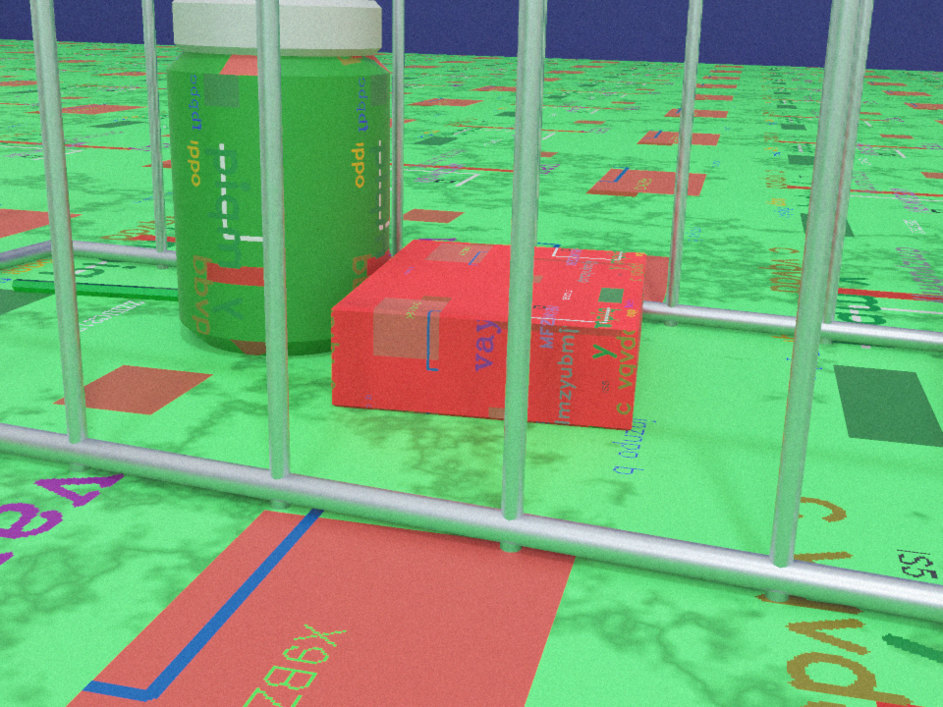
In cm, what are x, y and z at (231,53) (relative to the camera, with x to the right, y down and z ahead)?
(-6.4, -8.0, 29.8)

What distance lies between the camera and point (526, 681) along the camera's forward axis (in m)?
0.168

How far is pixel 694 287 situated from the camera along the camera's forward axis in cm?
42.1

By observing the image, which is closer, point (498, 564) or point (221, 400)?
point (498, 564)

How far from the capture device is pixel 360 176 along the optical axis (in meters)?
0.315

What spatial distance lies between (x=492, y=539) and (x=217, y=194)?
0.477ft

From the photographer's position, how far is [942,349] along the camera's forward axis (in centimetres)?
33.8

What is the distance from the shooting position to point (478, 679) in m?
0.169

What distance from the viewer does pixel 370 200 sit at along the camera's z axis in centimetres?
32.0

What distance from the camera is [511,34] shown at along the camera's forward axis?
9.050 ft

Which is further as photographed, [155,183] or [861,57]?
[155,183]

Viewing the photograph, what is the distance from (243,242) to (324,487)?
4.38 inches

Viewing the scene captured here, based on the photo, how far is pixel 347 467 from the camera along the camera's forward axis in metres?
0.245

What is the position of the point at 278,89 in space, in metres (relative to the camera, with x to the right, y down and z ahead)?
(-0.035, -0.048, 0.201)

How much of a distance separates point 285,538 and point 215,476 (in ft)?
0.079

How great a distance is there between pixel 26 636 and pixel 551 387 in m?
0.136

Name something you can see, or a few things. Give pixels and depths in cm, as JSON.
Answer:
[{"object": "box", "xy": [458, 334], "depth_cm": 27.1}]

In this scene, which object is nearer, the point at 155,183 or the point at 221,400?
the point at 221,400
